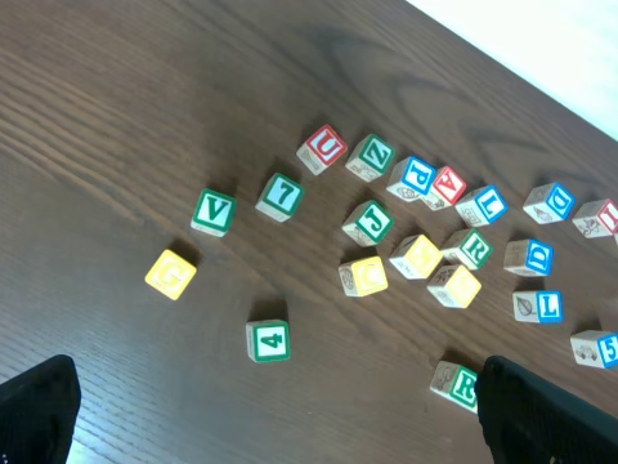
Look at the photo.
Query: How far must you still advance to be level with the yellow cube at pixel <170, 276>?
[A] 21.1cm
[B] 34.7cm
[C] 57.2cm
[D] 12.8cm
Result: [A] 21.1cm
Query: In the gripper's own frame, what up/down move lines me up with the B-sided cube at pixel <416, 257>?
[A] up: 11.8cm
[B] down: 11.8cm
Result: [B] down: 11.8cm
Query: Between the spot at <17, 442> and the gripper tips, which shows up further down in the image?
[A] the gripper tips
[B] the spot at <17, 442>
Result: [B] the spot at <17, 442>
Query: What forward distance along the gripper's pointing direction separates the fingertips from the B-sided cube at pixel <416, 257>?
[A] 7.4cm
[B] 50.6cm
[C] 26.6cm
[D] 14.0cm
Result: [C] 26.6cm
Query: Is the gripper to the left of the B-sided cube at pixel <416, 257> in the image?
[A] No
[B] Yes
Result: [B] Yes
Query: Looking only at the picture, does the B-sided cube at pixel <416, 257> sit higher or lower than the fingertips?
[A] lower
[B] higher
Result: [B] higher
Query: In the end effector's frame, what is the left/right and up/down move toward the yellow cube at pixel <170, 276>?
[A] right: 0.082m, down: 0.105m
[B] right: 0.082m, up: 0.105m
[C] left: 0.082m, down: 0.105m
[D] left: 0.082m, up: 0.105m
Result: [C] left: 0.082m, down: 0.105m
